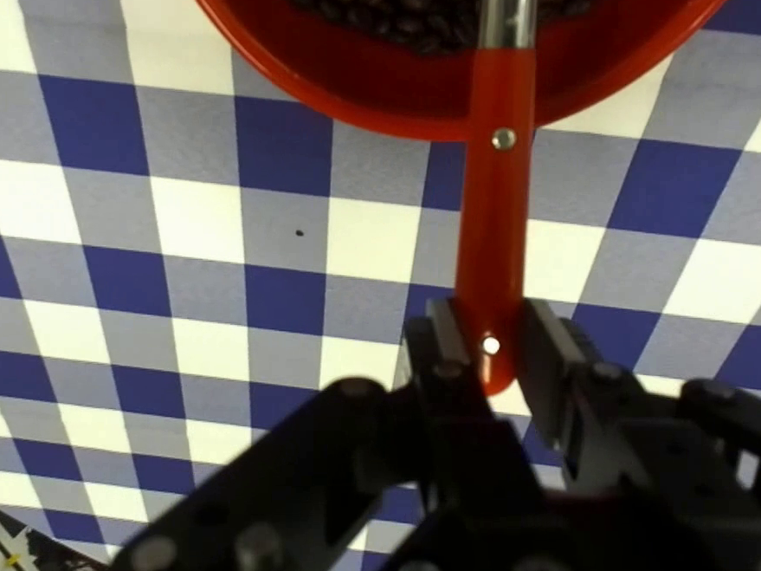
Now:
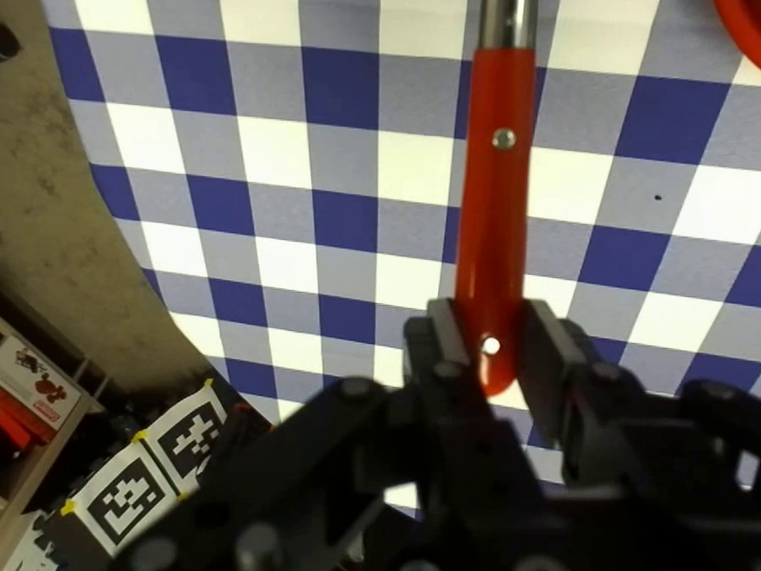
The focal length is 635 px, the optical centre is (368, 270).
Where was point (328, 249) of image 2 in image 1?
out of view
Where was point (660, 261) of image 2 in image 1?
[323, 302]
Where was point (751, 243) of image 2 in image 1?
[407, 281]
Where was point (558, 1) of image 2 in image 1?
[120, 5]
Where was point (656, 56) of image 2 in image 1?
[241, 73]
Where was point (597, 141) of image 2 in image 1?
[217, 170]
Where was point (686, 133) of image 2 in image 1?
[308, 163]
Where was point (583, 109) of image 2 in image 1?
[189, 133]
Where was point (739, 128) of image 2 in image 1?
[357, 157]
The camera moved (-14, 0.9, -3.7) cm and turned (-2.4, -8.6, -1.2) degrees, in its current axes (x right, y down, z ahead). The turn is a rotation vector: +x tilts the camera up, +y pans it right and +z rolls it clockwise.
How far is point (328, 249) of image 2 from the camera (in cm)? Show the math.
In image 1: out of view, so can't triangulate
Estimated depth ≈ 41.6 cm
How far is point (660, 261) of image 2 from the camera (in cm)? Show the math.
In image 1: (323, 302)
Lens distortion: small
With the camera's turn undone = (323, 302) rotated by (2.4, 8.6, 1.2) degrees = (418, 275)
Parallax in x = 418 - 660 = -242 px
Pixels from centre = 418 - 368 = 50 px
Depth = (focal length · move right - pixels from centre · move ahead) / parallax = (635 · (-14) - 50 · (-3.7)) / (-242) = (-8890 - (-185)) / (-242) = -8705 / (-242) = 36.0 cm
